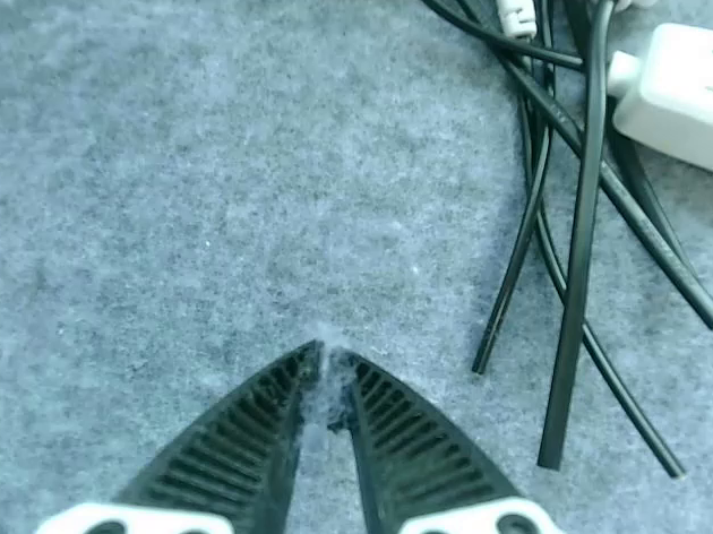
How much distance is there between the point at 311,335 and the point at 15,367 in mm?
84

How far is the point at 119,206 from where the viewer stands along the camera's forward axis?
0.505ft

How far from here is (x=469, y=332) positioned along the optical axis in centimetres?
14.6

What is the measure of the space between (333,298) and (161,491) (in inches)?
2.98

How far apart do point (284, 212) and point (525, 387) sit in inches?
3.38

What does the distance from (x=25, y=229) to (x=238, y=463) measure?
11.1cm

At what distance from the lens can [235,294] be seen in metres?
0.15

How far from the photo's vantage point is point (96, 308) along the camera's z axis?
0.488ft

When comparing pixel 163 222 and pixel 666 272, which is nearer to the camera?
pixel 666 272

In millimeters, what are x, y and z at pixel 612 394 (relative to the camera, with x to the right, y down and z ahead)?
(66, 33, 131)

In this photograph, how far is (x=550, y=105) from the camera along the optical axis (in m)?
0.14

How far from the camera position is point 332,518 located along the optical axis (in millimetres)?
137

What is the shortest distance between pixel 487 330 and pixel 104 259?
0.370 ft

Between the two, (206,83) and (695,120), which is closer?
(695,120)

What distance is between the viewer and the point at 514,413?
0.464 ft

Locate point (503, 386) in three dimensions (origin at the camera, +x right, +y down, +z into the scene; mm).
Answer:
(41, 34, 143)

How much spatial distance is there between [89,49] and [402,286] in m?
0.12

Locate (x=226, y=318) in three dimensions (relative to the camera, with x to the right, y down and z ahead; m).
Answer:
(-0.037, 0.015, 0.147)

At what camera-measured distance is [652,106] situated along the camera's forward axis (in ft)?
0.44

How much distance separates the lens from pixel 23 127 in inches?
6.25
